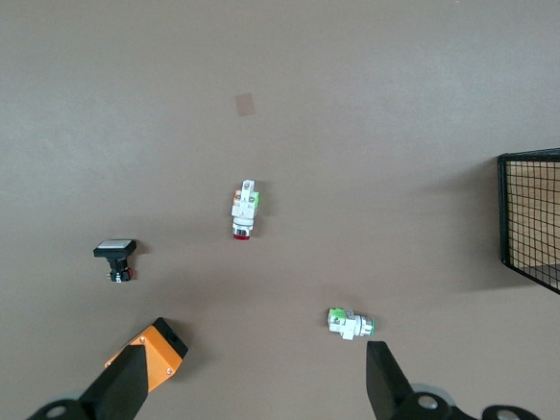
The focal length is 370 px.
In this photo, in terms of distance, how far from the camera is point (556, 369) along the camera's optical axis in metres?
0.547

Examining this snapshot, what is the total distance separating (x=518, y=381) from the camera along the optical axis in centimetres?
55.3

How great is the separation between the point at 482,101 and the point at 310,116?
9.13 inches

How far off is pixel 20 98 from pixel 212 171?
0.299 metres

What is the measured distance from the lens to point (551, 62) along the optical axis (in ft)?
1.587

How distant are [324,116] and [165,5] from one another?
10.37 inches

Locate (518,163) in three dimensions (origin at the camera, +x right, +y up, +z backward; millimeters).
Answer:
(309, 60, -477)

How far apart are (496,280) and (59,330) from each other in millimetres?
673

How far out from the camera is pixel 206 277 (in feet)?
1.839

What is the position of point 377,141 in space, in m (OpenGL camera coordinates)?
(0.134, 0.094, -0.513)

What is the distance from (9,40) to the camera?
525 mm

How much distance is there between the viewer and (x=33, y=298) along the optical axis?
58.4cm

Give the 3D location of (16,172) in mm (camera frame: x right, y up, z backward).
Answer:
(-394, 56, -555)

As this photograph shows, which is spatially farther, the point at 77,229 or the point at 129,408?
the point at 77,229

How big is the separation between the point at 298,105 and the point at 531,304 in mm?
442

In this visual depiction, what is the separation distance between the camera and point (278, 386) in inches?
22.81

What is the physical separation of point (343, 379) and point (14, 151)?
602 millimetres

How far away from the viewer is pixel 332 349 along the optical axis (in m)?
0.564

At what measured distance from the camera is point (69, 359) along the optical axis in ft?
1.956

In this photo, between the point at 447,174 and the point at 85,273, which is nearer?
the point at 447,174

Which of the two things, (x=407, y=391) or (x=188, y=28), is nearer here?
(x=407, y=391)

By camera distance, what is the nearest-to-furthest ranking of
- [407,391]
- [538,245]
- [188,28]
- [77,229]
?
1. [407,391]
2. [538,245]
3. [188,28]
4. [77,229]

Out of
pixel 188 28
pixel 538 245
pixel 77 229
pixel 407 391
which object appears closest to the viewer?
pixel 407 391
